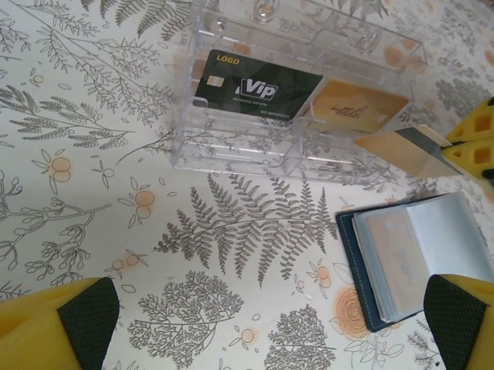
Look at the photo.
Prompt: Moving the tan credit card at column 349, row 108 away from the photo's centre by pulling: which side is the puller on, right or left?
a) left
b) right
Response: b)

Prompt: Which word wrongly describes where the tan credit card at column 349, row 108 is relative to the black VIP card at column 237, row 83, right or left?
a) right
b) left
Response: b)

